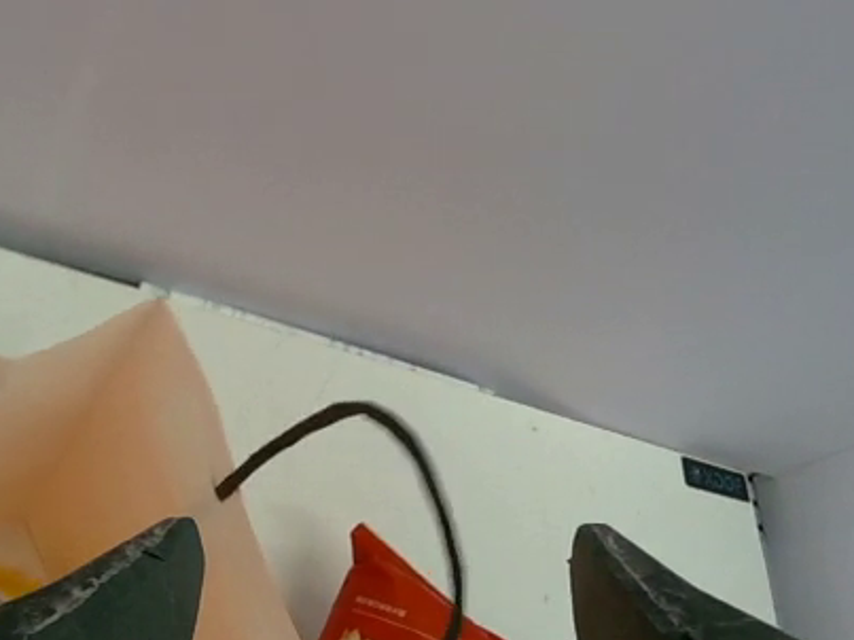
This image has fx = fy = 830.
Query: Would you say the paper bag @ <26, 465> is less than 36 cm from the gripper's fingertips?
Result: Yes
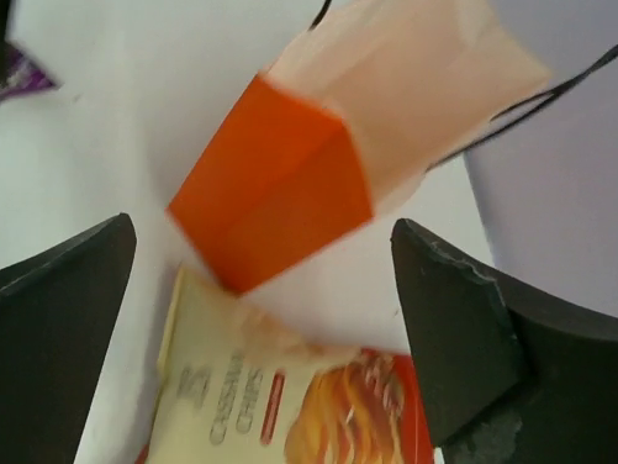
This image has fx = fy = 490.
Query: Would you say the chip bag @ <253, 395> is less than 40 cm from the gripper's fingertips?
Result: Yes
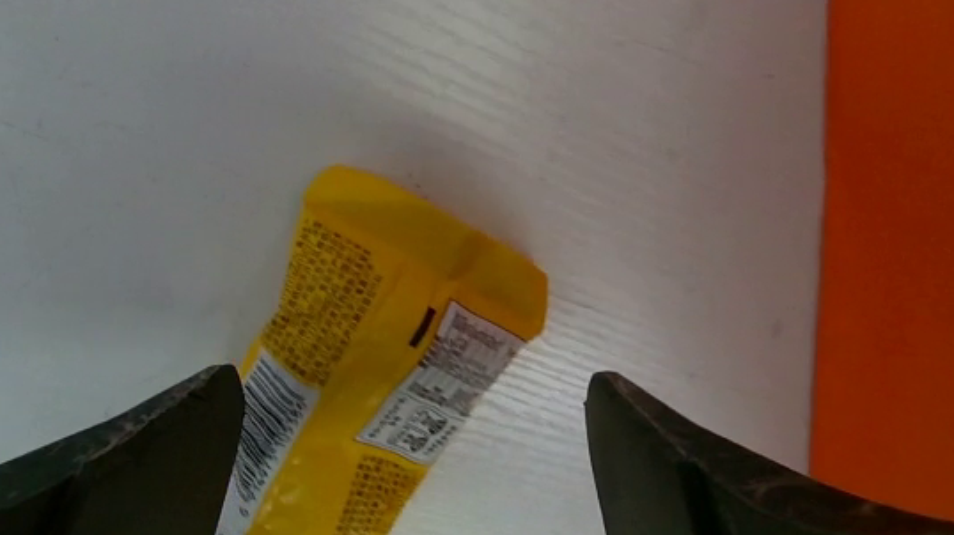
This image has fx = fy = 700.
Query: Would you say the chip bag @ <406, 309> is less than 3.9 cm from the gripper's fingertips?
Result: Yes
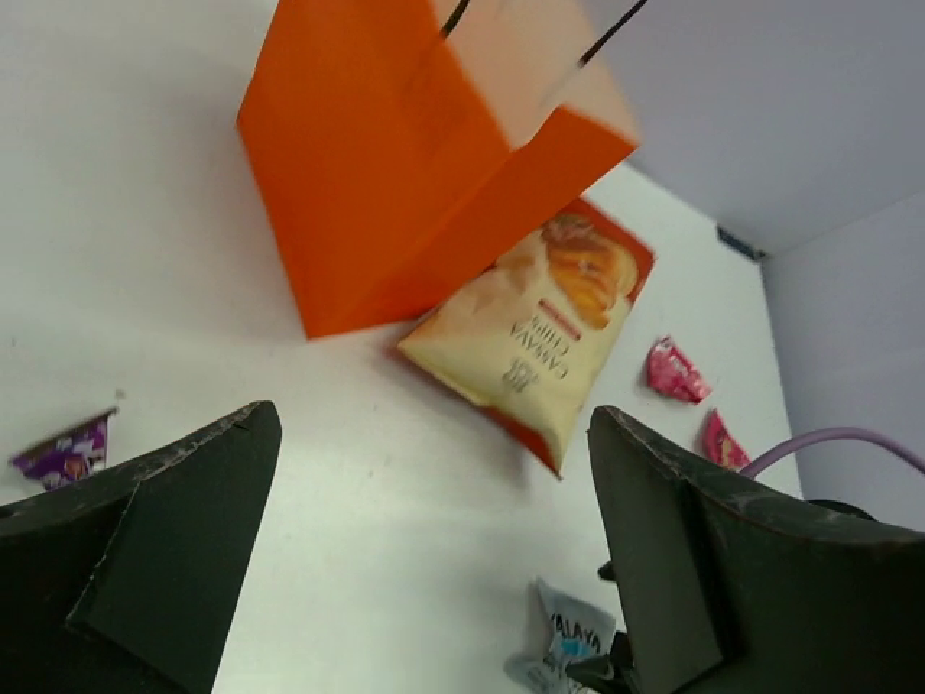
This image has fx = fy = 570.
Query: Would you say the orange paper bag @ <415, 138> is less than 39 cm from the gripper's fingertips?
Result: Yes
